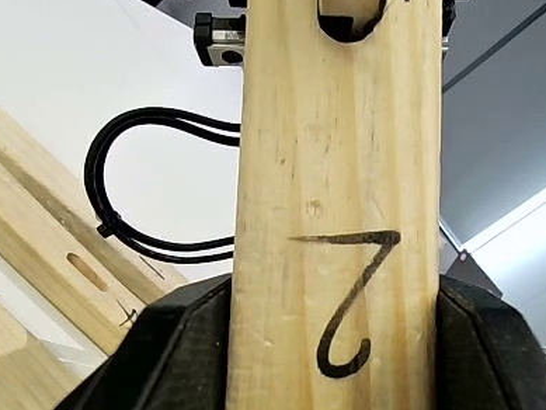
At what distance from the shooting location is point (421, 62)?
0.272 feet

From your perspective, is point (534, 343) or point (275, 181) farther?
point (275, 181)

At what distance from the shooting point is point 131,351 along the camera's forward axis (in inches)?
2.66

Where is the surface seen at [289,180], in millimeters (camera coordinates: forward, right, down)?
(83, 3, -5)

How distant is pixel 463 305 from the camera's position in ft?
0.228

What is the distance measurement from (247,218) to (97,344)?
230mm

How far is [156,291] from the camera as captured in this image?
0.317 meters

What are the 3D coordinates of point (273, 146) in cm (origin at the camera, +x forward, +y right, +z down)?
(8.5, 0.0, -1.1)

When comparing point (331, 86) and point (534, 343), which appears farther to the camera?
point (331, 86)

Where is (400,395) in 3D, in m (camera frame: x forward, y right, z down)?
(0.072, 0.023, 0.034)

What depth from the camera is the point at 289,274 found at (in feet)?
0.261

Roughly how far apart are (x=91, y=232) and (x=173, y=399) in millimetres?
274

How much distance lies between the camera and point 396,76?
0.082 metres

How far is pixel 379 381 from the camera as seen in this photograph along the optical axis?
0.239 feet

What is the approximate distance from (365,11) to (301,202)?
0.037 m

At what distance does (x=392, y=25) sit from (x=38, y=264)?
252mm

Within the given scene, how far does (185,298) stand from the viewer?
7.9 centimetres

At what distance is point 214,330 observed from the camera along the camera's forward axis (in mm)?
78

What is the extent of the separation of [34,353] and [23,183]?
0.129 m

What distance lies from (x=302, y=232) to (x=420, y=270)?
0.024 metres

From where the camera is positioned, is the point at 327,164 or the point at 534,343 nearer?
the point at 534,343
